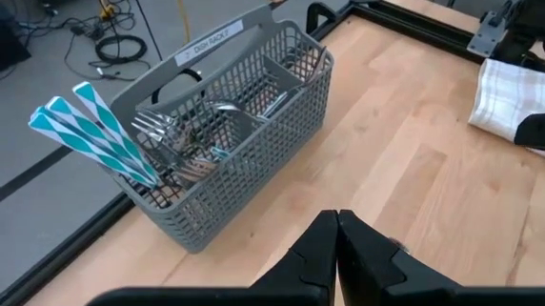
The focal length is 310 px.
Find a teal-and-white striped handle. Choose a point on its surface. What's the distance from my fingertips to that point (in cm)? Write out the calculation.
Where the fingertips would meet: at (335, 228), depth ≈ 11.0 cm
Teal-and-white striped handle: at (83, 90), depth ≈ 24.8 cm
Forward = object depth − fingertip depth = 24.8 − 11.0 = 13.8 cm
Right of the fingertips ≈ -19.2 cm
Down from the fingertips ≈ -8.8 cm
Total distance = √(forward² + right² + down²) = √(13.8² + (-19.2)² + (-8.8)²) = 25.2 cm
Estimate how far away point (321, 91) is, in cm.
45.7
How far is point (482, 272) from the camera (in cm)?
41.7
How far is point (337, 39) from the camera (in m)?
0.702
